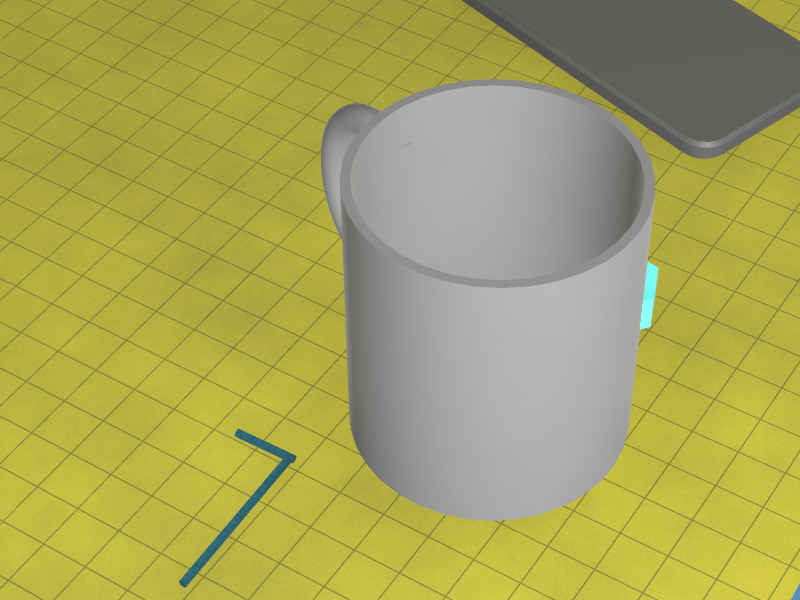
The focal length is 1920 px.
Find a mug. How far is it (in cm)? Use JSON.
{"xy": [487, 352], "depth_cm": 52.9}
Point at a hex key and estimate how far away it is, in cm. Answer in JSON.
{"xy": [247, 505], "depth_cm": 58.2}
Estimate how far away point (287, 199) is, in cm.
68.4
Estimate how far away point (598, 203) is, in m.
0.584
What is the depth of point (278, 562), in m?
0.570
